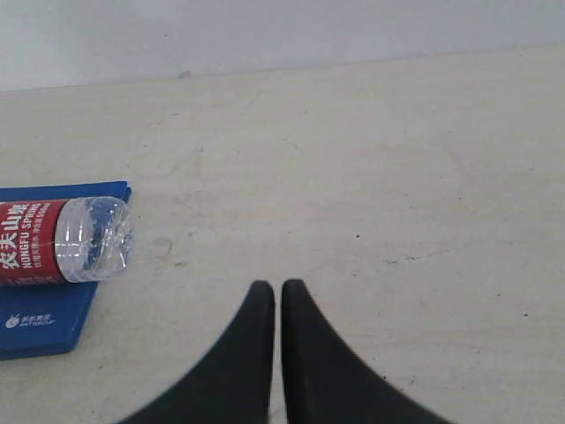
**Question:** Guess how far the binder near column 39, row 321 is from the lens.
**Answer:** 31.7 cm

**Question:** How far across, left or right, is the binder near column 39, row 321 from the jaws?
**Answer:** Left 17.2 cm

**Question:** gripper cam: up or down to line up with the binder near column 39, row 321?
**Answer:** Down

